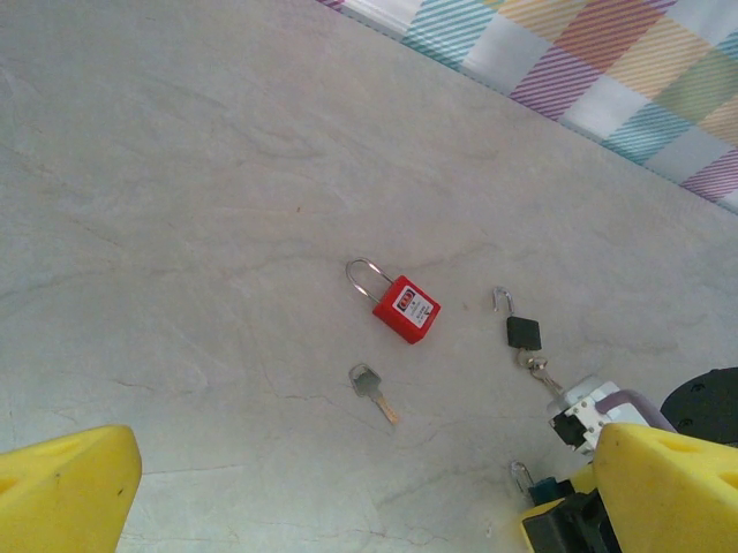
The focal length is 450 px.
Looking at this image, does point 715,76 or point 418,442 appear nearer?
point 418,442

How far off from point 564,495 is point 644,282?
32.6cm

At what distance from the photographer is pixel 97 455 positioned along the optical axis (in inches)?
3.14

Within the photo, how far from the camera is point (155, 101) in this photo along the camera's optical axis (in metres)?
0.390

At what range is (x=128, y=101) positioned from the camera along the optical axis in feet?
1.245

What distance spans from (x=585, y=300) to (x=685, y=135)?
1.224 ft

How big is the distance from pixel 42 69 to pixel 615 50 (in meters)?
0.635

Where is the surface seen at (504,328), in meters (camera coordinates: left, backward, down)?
(-0.137, -0.437, 0.049)

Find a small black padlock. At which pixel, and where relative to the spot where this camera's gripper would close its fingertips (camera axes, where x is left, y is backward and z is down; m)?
[521,332], offset (-0.152, -0.340, 0.017)

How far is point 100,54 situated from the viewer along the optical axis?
389 mm

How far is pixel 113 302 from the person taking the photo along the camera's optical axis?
1.004ft

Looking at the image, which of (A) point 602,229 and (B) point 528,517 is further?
(A) point 602,229

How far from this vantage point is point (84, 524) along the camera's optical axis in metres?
0.076

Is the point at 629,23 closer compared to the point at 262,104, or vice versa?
the point at 262,104

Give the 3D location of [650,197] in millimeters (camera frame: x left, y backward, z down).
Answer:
(-432, -671, -121)

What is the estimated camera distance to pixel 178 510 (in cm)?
26.9

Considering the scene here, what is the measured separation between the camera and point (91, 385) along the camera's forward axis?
0.280m

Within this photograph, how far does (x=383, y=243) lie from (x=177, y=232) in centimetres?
17.9
